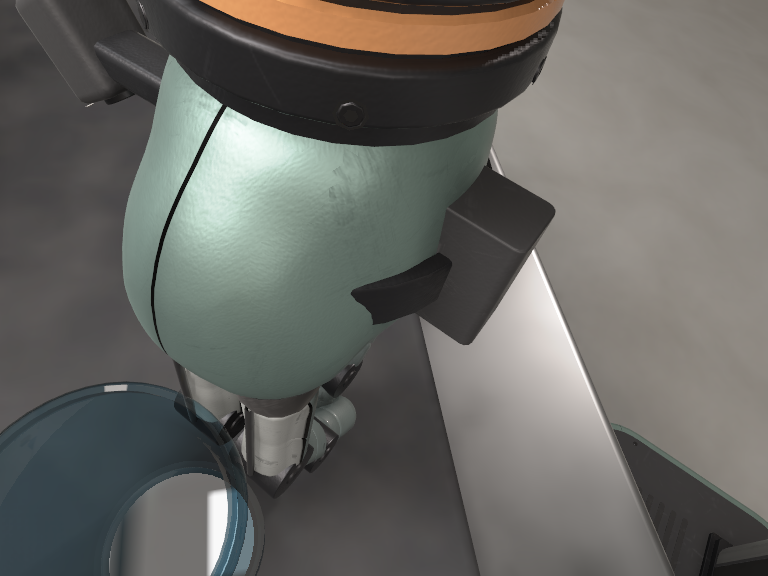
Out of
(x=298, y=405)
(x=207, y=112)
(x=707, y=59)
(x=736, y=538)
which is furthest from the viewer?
(x=707, y=59)

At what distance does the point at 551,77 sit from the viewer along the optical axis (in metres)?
2.189

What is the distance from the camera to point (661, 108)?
2191mm

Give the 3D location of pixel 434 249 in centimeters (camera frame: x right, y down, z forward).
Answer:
(0.9, -0.7, 8.7)

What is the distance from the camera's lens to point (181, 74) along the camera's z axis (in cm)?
6.9

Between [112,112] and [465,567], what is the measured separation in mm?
329

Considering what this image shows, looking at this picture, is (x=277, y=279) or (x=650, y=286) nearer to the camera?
(x=277, y=279)

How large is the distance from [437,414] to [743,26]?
3.676 meters

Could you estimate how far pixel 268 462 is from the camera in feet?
0.426

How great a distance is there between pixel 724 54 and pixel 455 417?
320.3 centimetres

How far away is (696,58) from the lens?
2.531m

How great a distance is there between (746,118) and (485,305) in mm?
2822

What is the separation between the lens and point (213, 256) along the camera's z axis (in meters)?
0.069

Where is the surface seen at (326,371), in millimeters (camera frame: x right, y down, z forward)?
(-10, 15, 91)

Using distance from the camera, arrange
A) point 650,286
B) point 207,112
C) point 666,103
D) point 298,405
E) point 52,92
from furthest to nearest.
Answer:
point 666,103
point 650,286
point 52,92
point 298,405
point 207,112

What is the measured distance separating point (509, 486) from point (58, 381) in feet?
0.691

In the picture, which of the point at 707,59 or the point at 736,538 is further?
the point at 707,59

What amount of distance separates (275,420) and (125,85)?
0.082 metres

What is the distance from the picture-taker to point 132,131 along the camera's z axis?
314mm

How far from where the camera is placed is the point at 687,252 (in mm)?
1678

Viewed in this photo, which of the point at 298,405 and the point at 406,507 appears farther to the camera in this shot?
the point at 406,507

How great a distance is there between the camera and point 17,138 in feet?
0.967

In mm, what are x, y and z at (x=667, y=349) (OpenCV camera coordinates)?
(810, 176, 1427)
